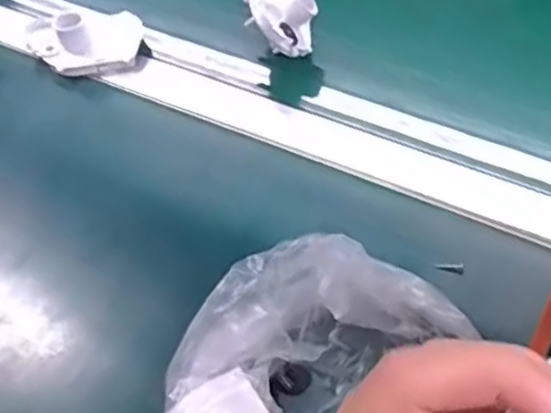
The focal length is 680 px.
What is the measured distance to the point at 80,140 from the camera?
0.58 metres

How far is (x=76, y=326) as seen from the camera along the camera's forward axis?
466 millimetres

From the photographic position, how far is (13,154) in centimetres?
56.3

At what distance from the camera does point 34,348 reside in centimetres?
45.5

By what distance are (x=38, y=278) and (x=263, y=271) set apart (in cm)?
18.0

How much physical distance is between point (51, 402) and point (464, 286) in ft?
0.89

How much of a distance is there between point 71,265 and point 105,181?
0.08m

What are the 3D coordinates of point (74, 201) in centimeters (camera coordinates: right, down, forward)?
(-15.0, -0.3, 53.5)

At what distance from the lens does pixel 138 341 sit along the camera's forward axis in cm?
45.2

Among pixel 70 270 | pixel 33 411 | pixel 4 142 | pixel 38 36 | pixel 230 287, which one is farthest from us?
pixel 38 36

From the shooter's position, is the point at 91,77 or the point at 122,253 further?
the point at 91,77

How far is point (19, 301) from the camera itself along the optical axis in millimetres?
477

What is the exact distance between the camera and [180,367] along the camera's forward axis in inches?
14.97

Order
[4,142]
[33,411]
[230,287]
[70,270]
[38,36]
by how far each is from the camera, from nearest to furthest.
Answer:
[230,287] → [33,411] → [70,270] → [4,142] → [38,36]

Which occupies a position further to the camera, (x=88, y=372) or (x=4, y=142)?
(x=4, y=142)

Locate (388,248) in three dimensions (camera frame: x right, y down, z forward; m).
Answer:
(0.080, 0.030, 0.468)

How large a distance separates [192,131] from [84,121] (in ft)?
0.29

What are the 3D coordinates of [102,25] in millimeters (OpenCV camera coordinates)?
(-146, -154, 614)

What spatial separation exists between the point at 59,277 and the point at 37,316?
0.03m

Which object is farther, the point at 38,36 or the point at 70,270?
the point at 38,36

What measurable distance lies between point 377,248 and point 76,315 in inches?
8.22

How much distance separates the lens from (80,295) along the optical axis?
1.573 feet

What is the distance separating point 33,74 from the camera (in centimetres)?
62.6
